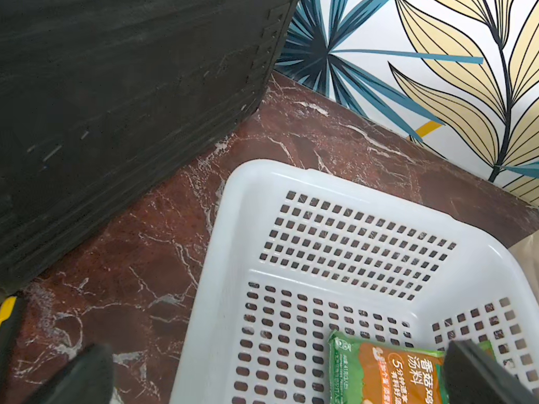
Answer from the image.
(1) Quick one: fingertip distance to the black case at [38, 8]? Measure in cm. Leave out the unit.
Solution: 15.0
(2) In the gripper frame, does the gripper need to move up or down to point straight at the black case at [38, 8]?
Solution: up
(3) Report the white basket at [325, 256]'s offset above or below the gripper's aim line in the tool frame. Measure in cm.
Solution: 12.8 down
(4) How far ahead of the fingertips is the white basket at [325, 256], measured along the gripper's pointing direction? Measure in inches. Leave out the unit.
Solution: 7.2
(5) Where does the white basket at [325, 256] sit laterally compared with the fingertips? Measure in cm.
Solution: 4.3 right
